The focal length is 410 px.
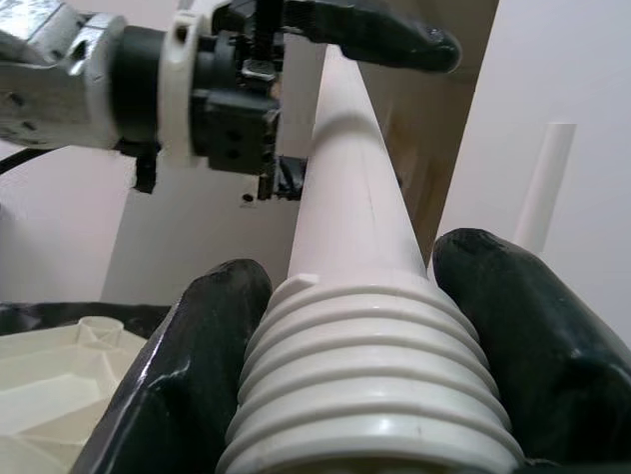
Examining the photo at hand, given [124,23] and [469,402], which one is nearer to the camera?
[469,402]

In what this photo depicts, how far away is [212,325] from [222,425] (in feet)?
0.051

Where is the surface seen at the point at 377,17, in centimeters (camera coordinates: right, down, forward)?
(2.3, -8.1, 14.9)

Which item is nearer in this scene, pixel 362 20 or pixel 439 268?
pixel 439 268

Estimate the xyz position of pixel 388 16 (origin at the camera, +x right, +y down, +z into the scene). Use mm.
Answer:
(27, -82, 149)

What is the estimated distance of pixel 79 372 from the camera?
46.7 cm

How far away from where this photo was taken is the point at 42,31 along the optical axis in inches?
5.54

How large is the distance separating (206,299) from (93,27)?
0.444 ft

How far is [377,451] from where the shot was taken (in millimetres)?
54

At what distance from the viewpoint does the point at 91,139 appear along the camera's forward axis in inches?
6.45

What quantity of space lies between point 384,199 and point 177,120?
9.7 centimetres

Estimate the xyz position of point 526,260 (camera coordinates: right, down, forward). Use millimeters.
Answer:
(37, 4, 70)

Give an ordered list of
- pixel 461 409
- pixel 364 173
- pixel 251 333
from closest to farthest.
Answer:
pixel 461 409
pixel 251 333
pixel 364 173

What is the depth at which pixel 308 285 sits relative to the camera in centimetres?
7.4

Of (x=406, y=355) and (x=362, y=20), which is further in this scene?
(x=362, y=20)

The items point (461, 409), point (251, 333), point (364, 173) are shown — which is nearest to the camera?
point (461, 409)

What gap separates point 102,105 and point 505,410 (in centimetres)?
16.6

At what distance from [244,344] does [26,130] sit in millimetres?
148

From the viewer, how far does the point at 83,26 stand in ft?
0.500

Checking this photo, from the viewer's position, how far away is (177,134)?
16.4 centimetres

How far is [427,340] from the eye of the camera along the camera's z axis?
6.1cm

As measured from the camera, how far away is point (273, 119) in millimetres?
159

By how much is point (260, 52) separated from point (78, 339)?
48.0 centimetres
